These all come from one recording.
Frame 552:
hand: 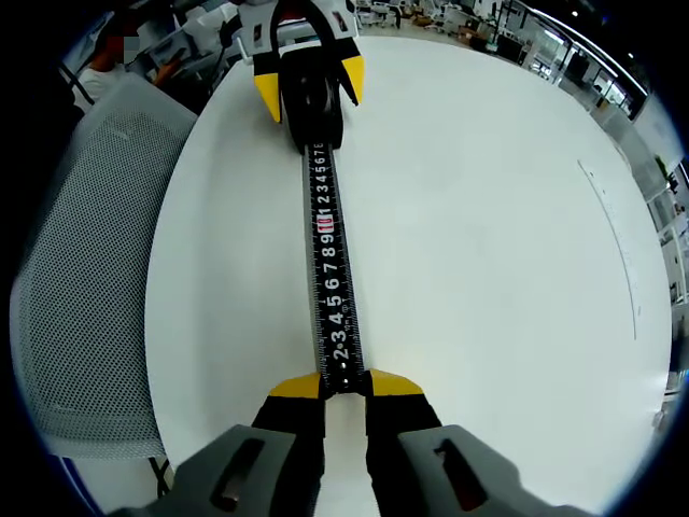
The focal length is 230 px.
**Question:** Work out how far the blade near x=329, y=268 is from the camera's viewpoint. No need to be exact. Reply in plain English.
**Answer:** I'd say 5 inches.

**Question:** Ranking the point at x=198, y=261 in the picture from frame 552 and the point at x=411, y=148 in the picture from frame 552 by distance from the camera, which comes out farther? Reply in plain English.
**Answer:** It would be the point at x=411, y=148 in the picture from frame 552.

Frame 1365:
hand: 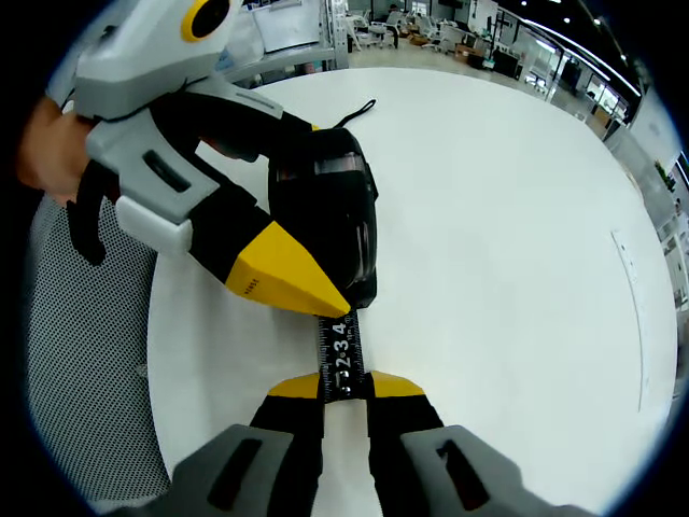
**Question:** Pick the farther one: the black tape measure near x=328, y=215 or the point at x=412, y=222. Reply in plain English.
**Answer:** The point at x=412, y=222 is farther.

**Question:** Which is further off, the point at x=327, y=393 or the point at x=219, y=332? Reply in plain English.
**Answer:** The point at x=219, y=332 is further away.

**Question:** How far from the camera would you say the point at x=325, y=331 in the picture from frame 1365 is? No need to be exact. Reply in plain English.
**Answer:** Its depth is about 5 inches.

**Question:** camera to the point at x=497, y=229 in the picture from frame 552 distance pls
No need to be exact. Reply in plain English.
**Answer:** 6 inches or so.

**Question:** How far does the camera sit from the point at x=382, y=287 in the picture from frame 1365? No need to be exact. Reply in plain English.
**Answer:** Its depth is about 6 inches.

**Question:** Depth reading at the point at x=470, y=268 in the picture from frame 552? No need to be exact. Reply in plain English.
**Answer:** I'd say 6 inches.

